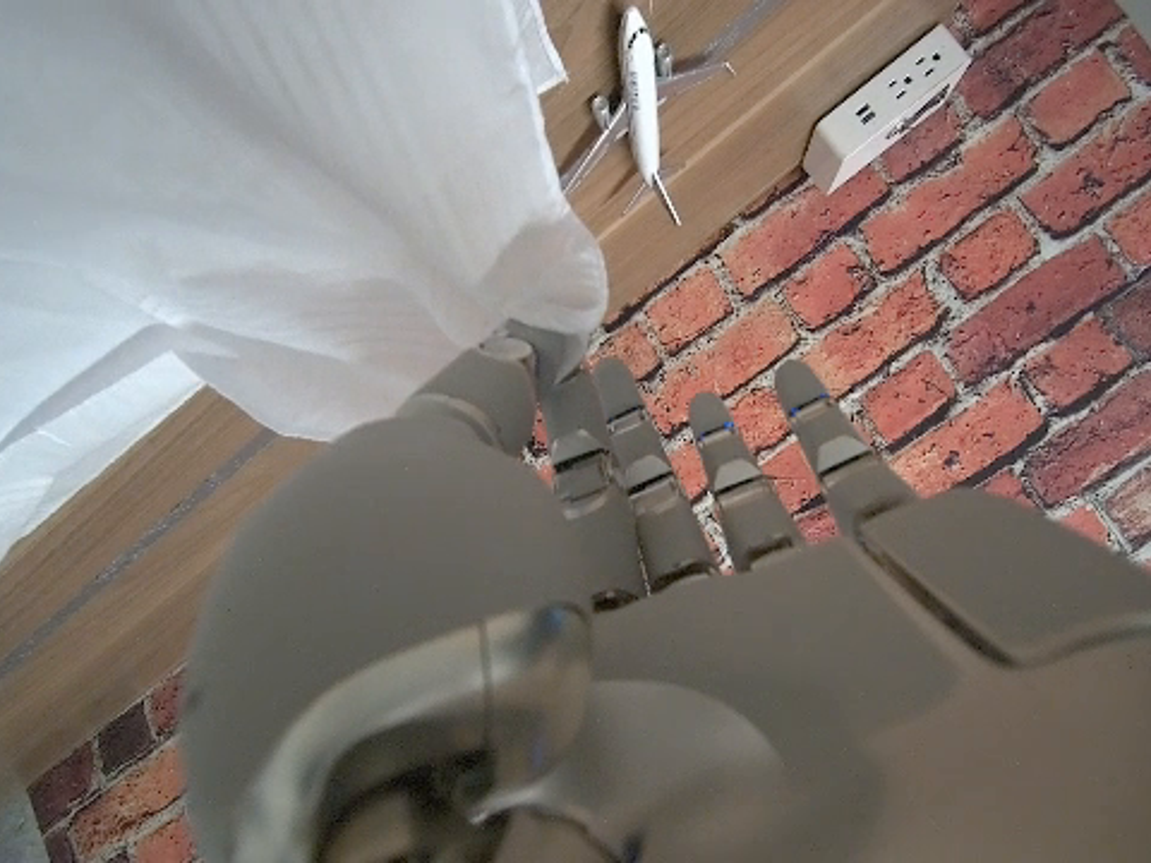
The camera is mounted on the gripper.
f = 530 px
Question: With the camera looking straight north, which compass direction, west or east, leads from the plane at [622, 116] toward the white power strip at [902, 94]?
Answer: east

Question: Working left-to-right across the frame, which of the white power strip at [902, 94] and the plane at [622, 116] gets handled last, the white power strip at [902, 94] or the plane at [622, 116]?
Answer: the white power strip

Question: In a camera coordinate system whose z axis points into the scene, would the plane at [622, 116] sit at a higher z than the white power strip at [902, 94]?
Answer: no

